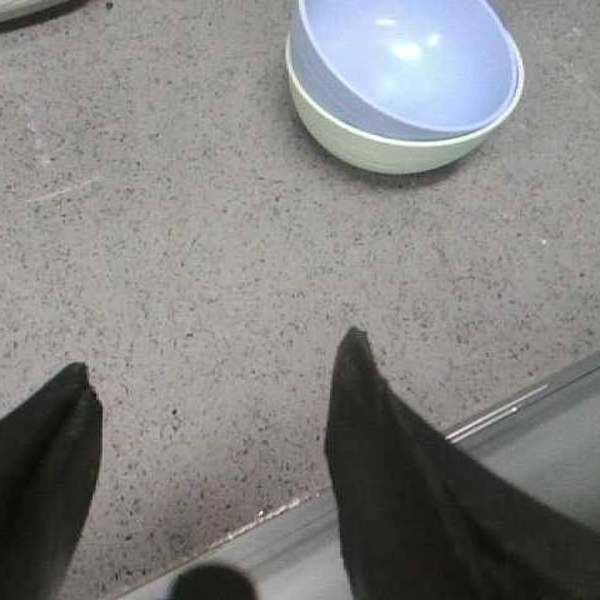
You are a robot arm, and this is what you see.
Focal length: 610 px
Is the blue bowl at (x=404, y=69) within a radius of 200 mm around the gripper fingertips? No
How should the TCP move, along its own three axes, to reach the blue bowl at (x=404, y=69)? Right 121 mm; up 56 mm; forward 324 mm
